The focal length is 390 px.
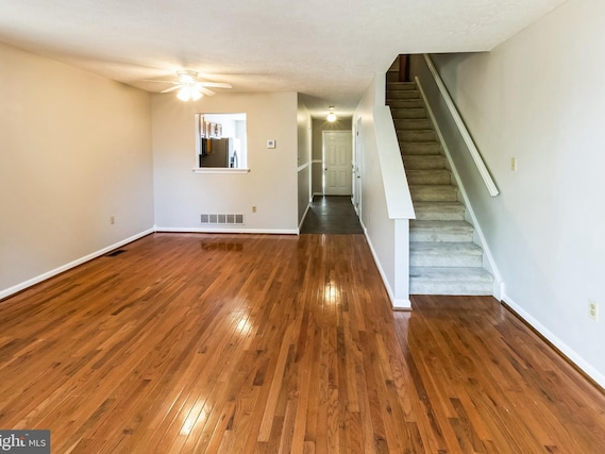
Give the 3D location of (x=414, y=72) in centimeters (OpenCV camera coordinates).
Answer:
(193, -266, 670)

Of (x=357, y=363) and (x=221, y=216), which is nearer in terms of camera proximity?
(x=357, y=363)

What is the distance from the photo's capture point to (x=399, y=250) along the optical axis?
3.26 metres

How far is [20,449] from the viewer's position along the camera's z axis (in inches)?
69.4

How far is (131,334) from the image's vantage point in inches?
112

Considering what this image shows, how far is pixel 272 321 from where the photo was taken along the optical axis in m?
3.05

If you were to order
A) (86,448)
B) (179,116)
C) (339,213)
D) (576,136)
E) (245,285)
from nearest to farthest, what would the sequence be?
(86,448) < (576,136) < (245,285) < (179,116) < (339,213)

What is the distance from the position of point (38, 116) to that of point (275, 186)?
323cm

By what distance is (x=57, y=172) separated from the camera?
4.29 meters

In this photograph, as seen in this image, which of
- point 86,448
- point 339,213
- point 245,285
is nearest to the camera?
point 86,448

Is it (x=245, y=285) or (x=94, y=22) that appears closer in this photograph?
(x=94, y=22)

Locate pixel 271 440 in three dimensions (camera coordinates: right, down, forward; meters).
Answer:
(-0.14, 0.95, 1.76)

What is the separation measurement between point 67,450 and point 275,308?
1.79 m

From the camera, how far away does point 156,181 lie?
21.4 ft

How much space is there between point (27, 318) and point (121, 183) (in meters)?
2.76

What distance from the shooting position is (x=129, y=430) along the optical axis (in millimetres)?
1851

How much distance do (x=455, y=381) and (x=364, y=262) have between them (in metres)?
2.55

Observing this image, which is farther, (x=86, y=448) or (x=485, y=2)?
(x=485, y=2)

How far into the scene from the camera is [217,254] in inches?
203

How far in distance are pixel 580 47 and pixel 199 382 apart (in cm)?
296

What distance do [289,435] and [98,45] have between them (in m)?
3.55

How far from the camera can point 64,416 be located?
6.40 feet

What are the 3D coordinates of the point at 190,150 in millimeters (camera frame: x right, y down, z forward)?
(-1788, -1230, 6372)
